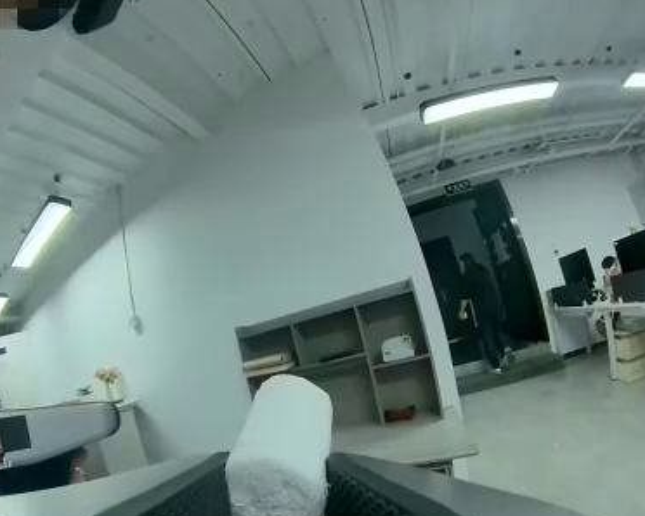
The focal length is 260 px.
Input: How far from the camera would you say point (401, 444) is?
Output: 0.75 meters
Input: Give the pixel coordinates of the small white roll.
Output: (280, 452)
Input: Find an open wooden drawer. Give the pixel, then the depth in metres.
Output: no open wooden drawer in this image
